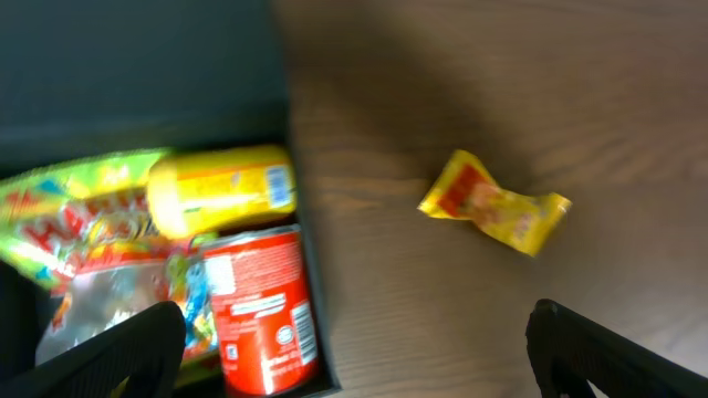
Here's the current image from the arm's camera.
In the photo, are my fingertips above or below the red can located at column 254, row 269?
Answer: below
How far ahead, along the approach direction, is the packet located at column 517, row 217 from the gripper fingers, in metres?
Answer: 0.202
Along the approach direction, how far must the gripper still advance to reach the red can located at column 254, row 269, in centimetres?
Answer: 11.6
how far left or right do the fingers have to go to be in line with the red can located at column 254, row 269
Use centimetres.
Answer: 6.1 to the left
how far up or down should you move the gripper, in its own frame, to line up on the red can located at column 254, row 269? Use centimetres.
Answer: 6.5 down
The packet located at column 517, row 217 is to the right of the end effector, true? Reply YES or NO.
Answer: YES
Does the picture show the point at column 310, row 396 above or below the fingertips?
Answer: below
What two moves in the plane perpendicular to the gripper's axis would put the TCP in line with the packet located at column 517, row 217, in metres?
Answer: 0.142 to the right; 0.072 down
